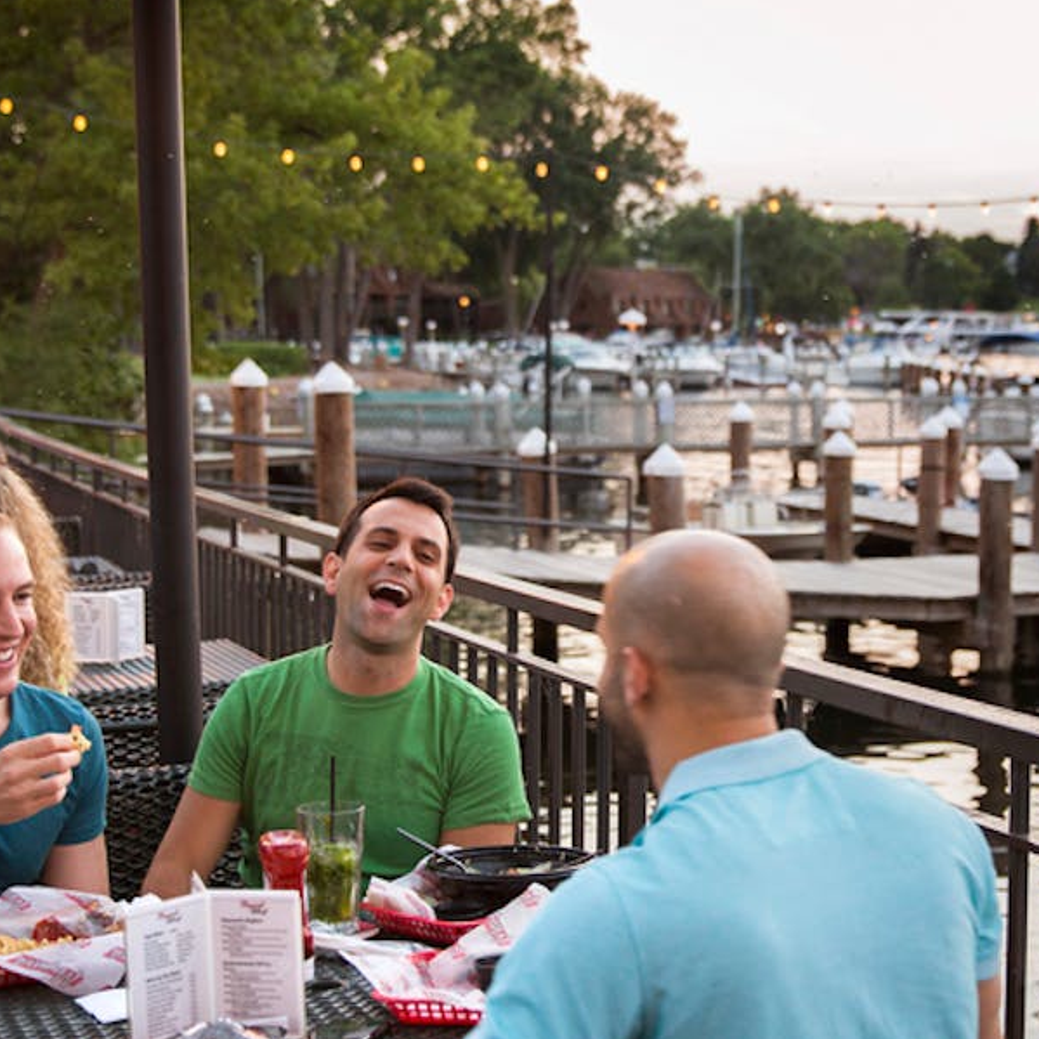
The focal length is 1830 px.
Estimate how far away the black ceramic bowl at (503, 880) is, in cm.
279.1
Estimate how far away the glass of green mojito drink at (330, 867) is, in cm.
272.3
